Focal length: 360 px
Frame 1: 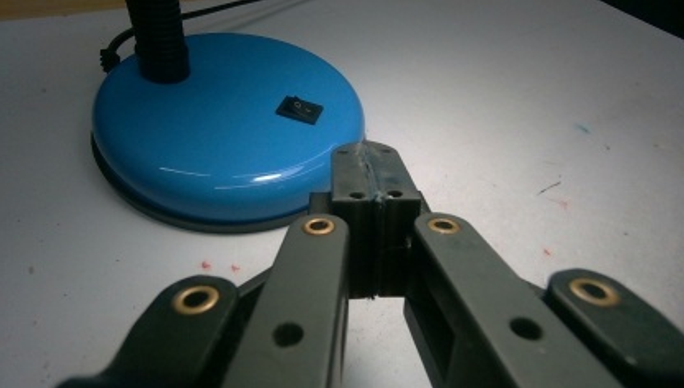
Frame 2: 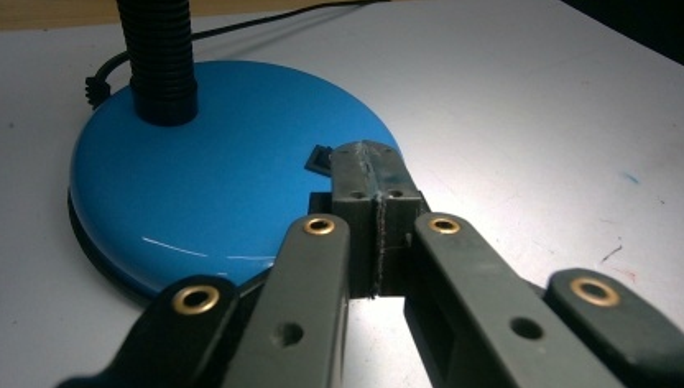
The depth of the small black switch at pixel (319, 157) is 15.2 centimetres.
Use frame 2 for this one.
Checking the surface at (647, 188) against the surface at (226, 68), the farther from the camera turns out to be the surface at (647, 188).
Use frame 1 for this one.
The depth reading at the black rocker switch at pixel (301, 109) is 18.7 centimetres.
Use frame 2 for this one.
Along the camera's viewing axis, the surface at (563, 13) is 47.5 centimetres out.
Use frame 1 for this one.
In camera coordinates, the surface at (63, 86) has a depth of 20.6 centimetres.
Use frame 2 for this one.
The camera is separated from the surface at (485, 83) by 29.2 centimetres.
